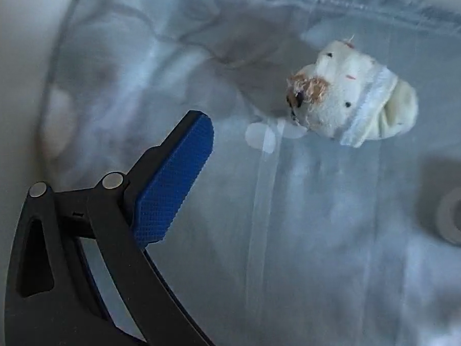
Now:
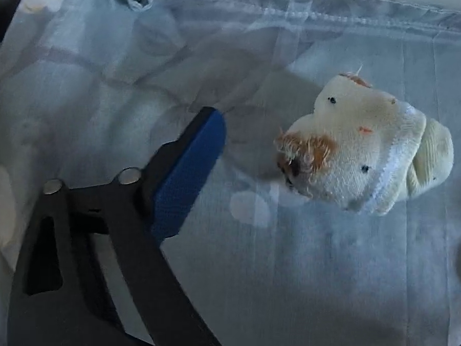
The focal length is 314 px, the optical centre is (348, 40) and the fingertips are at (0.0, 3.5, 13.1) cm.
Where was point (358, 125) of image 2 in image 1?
[346, 74]
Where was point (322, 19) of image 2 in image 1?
[329, 2]
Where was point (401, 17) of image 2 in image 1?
[391, 6]
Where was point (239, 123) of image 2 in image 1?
[258, 74]
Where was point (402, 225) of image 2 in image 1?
[374, 163]
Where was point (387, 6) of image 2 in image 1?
out of view
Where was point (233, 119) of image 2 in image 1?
[253, 72]
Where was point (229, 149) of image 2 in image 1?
[248, 92]
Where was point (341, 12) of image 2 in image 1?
out of view
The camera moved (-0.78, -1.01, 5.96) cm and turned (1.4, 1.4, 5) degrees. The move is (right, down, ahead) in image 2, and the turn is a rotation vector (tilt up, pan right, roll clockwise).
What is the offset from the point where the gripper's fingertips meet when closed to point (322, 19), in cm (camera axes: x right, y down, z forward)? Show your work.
Same point in image 1: (329, 2)
Lens distortion: small
Corrected for the turn = (329, 2) rotated by (-1.4, -1.4, -5) degrees = (318, 12)
Disparity in y = 12 - 19 = -7 px, too small to triangulate
Depth by eye: about 20.6 cm
Right of the camera = (x - centre x) * depth / focal length = (322 - 348) * 20.6 / 314 = -1.7 cm
Down from the camera = (y - centre y) * depth / focal length = (19 - 40) * 20.6 / 314 = -1.4 cm
Offset = (right, down, depth) - fingertips = (-1.7, -1.4, 20.6) - (0.0, 3.5, 13.1) = (-1.7, -4.9, 7.5) cm
Would closing now pinch that exact spot? no
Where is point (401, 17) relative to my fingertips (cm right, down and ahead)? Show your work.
Same point in image 1: (391, 6)
Lens distortion: small
Corrected for the turn = (391, 6) rotated by (-1.4, -1.4, -5) degrees = (380, 11)
Disparity in x = 380 - 401 = -21 px
Pixels from centre = 380 - 348 = 32 px
Depth = (focal length * move right - pixels from centre * move ahead) / disparity = (314 * (-0.78) - 32 * 5.96) / (-21) = (-244.92 - 190.72) / (-21) = -435.64 / (-21) = 20.7 cm
Right of the camera = (x - centre x) * depth / focal length = (401 - 348) * 20.7 / 314 = 3.5 cm
Down from the camera = (y - centre y) * depth / focal length = (17 - 40) * 20.7 / 314 = -1.5 cm
Offset = (right, down, depth) - fingertips = (3.5, -1.5, 20.7) - (0.0, 3.5, 13.1) = (3.5, -5.0, 7.6) cm
Would closing now pinch that exact spot? no
